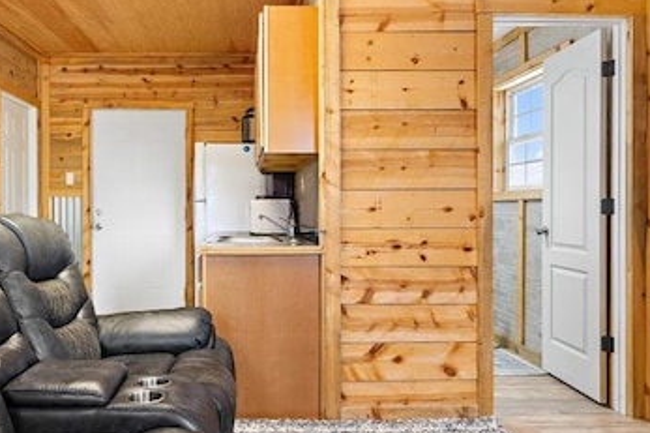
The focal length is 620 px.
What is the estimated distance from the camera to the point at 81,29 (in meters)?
4.95

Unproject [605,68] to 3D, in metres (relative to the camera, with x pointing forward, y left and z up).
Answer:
(3.61, -1.52, 0.82)

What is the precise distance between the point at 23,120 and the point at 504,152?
4.34 metres

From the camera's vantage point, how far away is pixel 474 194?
3.36 meters

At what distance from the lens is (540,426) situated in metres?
3.30

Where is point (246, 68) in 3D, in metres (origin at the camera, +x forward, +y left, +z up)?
(6.06, 0.80, 1.47)

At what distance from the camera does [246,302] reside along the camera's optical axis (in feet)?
10.5

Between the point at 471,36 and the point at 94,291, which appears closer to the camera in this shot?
the point at 471,36

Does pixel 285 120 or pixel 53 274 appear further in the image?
pixel 285 120

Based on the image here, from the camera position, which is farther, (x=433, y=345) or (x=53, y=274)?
(x=433, y=345)

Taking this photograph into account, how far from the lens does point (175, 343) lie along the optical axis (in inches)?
104

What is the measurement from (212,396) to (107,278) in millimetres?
4241

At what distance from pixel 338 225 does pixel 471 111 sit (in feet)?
3.03

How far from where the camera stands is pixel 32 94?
5.59m

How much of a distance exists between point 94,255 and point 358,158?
3.61 m

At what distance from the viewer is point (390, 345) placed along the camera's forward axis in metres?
3.31

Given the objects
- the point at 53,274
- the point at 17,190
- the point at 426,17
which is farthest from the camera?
the point at 17,190

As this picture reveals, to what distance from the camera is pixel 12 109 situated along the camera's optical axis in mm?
5147

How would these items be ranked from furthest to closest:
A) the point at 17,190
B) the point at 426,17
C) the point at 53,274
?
the point at 17,190 → the point at 426,17 → the point at 53,274

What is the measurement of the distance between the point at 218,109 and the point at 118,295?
6.80ft

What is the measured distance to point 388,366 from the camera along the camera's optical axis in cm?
330

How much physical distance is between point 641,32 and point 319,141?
1790 mm

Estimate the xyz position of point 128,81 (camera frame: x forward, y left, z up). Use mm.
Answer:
(5909, 1960, 1339)
